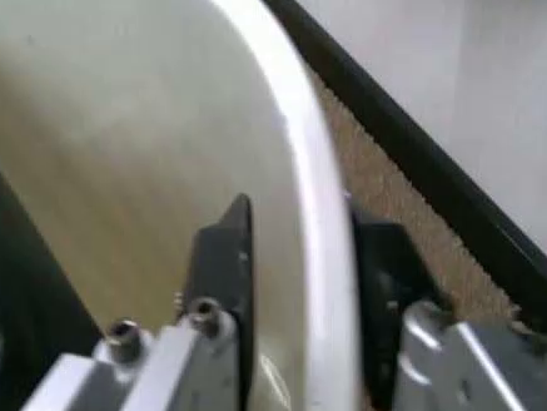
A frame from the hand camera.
1. Between the point at (536, 34) and the trash bin at (120, 179), which is nearer the lens?
The closer one is the trash bin at (120, 179).
2. Between the point at (198, 64) and the point at (155, 161), which is nearer the lens?
The closer one is the point at (198, 64).
3. Between the point at (75, 84) and the point at (431, 58), which is nearer the lens?
The closer one is the point at (75, 84).
4. Is the point at (179, 115) less than 20 centimetres from the camera?
Yes
5. what depth is the point at (114, 108) at
Give it in cm.
Looks like 16.8 centimetres.
6. How long would a straight line from the point at (431, 58) to the point at (536, 34) be? Give it in cm.
About 8.8 centimetres apart.
7. How far does the trash bin at (120, 179) sit from the point at (179, 115)? Give it in cm.
Just about 5.0 centimetres.
